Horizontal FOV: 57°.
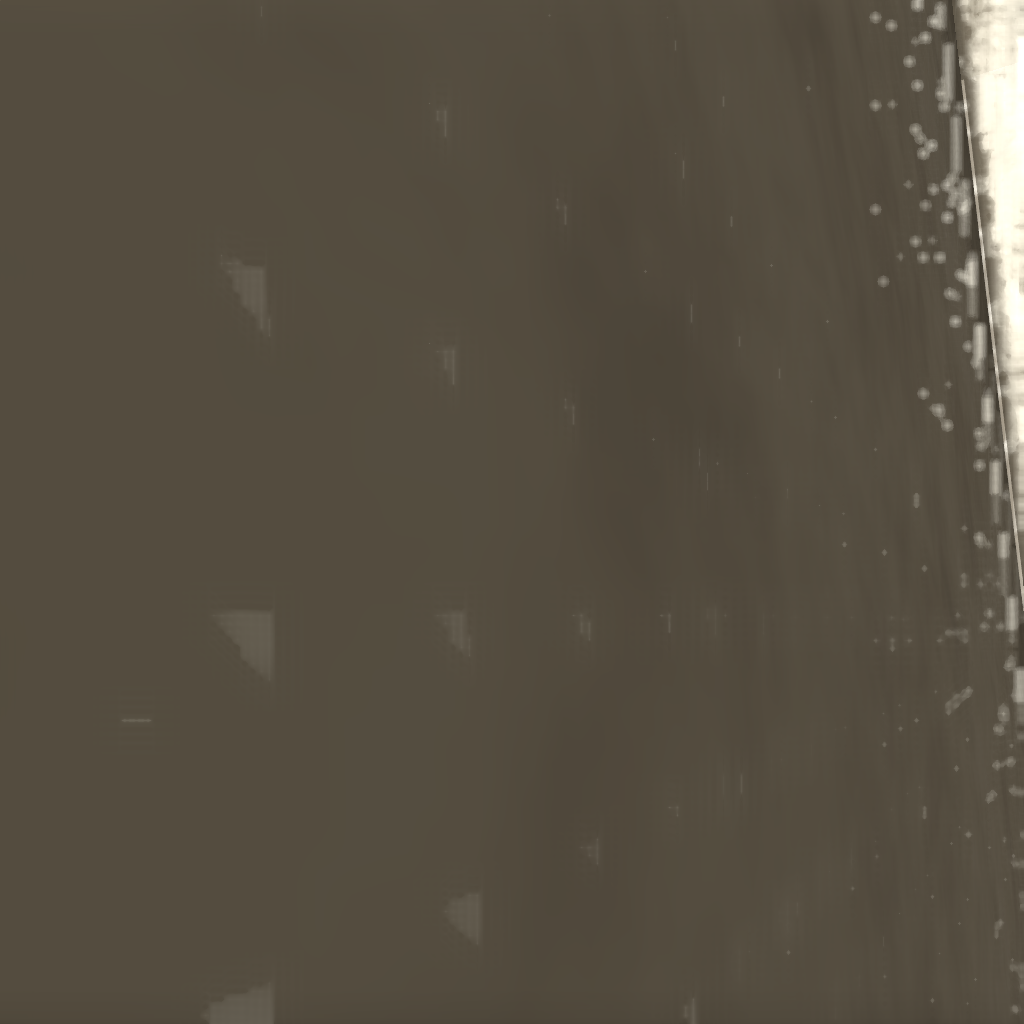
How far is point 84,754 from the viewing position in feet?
0.314

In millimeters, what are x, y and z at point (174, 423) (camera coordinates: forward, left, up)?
(110, 39, 10)

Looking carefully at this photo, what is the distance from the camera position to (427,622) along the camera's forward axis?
147 mm

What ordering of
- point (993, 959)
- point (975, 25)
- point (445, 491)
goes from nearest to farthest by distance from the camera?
point (445, 491)
point (993, 959)
point (975, 25)

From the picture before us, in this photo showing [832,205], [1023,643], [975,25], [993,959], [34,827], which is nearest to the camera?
[34,827]

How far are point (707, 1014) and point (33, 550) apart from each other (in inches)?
7.80

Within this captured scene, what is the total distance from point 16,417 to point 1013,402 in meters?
1.595

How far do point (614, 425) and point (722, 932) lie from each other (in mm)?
131

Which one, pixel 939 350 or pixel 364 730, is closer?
pixel 364 730

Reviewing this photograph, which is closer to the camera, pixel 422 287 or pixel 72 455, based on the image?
pixel 72 455

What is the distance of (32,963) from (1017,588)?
4.880ft

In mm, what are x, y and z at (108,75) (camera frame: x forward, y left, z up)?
(107, 45, 49)

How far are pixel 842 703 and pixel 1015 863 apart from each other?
67.9 centimetres

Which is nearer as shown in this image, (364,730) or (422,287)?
(364,730)

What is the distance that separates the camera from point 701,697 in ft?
0.801

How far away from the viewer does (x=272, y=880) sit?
115 mm

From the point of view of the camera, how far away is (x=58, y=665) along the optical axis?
9.4 centimetres

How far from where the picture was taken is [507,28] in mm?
192

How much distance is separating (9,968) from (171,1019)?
0.82 inches

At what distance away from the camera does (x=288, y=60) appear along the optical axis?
13.4 cm

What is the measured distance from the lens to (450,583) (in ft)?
0.504

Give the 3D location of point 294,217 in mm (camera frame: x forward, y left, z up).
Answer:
(131, 30, 41)

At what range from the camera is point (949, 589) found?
2.295ft
